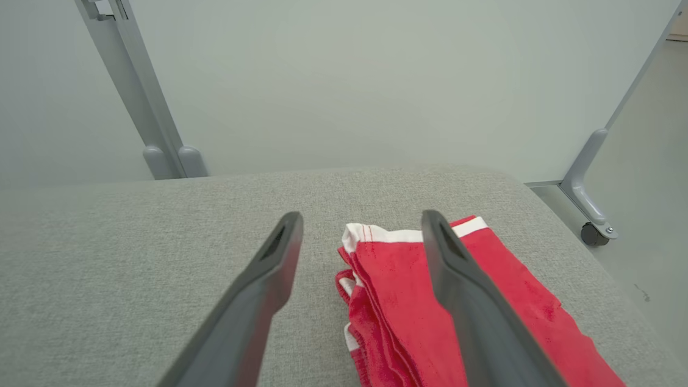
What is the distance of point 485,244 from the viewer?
26.2 centimetres

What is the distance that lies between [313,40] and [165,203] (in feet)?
1.174

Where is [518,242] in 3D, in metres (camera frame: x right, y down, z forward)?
(0.168, 0.048, 0.283)

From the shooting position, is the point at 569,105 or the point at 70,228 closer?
the point at 70,228

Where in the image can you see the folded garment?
(399, 282)

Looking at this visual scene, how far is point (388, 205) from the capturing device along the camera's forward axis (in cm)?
31.3

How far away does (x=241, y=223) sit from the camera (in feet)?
0.940

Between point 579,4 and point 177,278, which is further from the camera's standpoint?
point 579,4

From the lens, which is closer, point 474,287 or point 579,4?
point 474,287

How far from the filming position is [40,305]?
21.4cm

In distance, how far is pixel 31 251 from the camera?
0.252 m

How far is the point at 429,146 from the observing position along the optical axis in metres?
0.679

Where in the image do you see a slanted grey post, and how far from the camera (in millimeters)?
[143, 100], 547 millimeters

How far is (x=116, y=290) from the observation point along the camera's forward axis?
226 millimetres

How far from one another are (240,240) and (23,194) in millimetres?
268

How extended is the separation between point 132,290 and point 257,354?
0.212 metres

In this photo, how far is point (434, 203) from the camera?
1.045 ft

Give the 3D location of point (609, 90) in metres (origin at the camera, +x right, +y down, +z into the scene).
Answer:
(0.586, -0.228, 0.637)

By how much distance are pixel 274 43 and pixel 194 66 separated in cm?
14.2
